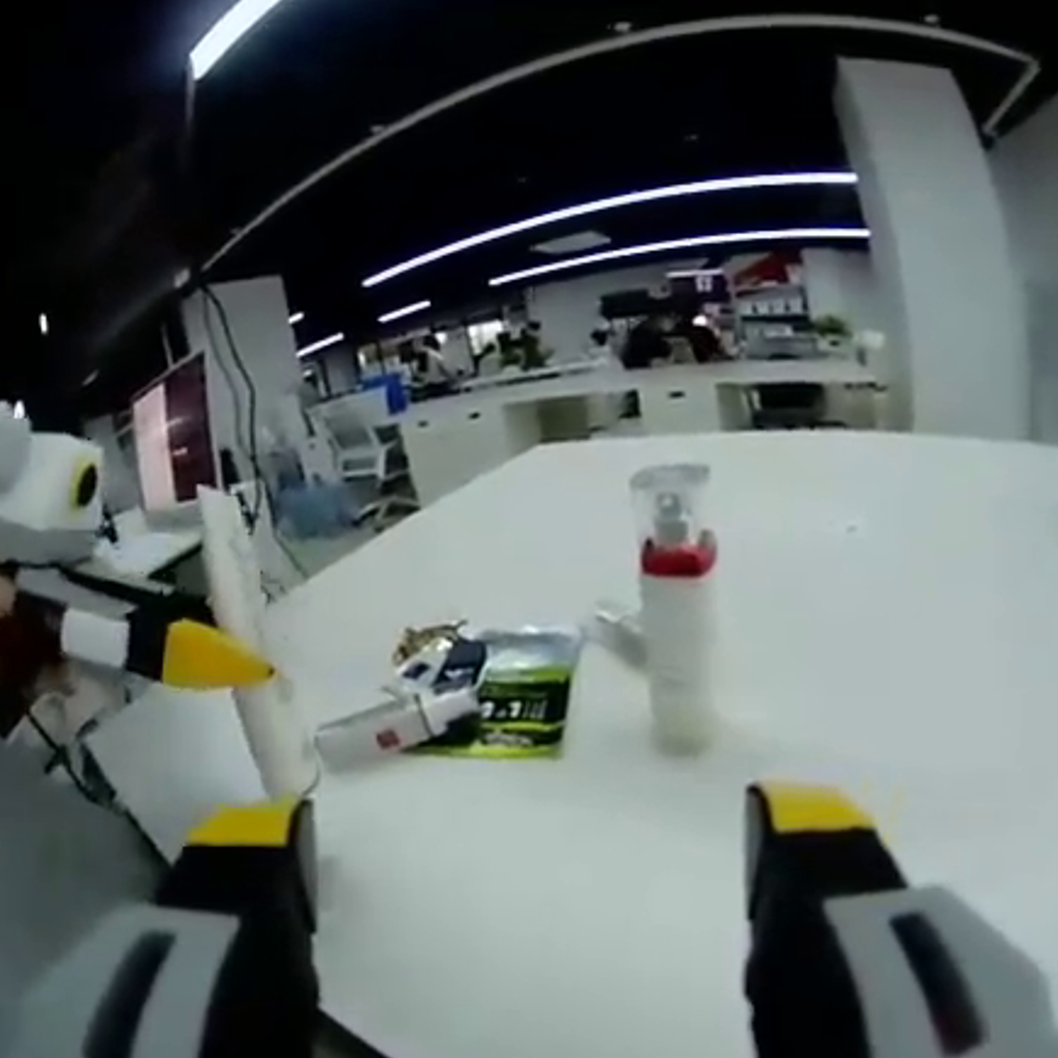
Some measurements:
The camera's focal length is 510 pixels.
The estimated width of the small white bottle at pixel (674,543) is 3.9 cm.
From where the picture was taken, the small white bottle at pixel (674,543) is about 24.5 cm away.
